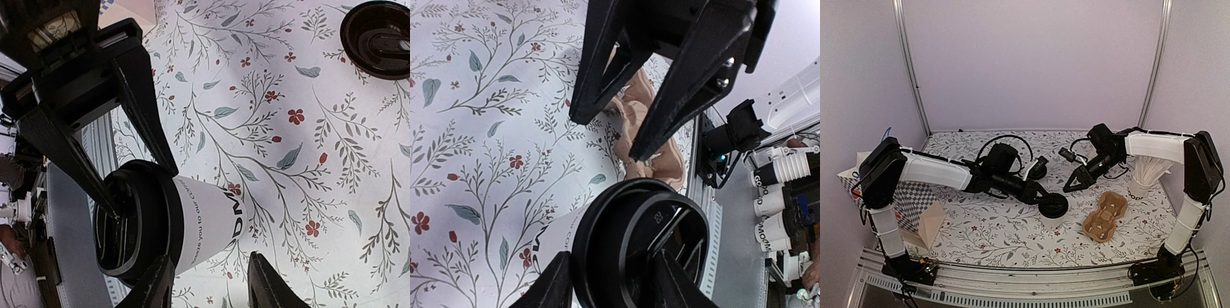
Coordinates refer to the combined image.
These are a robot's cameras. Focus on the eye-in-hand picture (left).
In the tool frame, the spare lid at (x=378, y=38) is offset from the fingertips by 16.5 centimeters right, 12.5 centimeters up and 11.4 centimeters forward.
